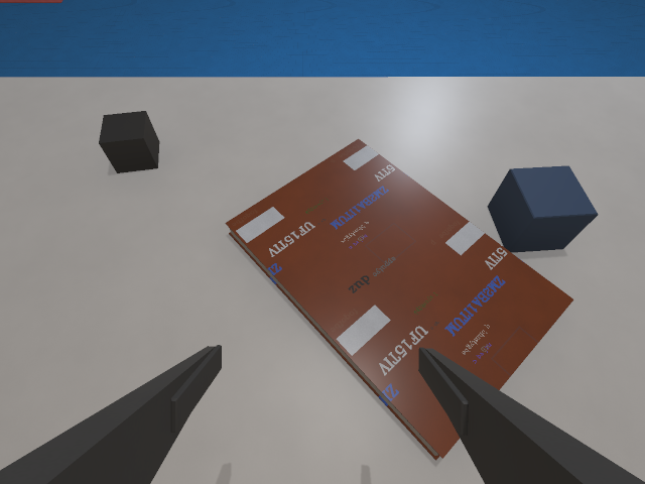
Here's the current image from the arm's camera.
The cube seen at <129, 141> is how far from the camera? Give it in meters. 0.342
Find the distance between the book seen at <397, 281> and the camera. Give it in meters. 0.293
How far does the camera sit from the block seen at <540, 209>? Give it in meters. 0.290
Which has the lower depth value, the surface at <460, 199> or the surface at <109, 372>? surface at <109, 372>
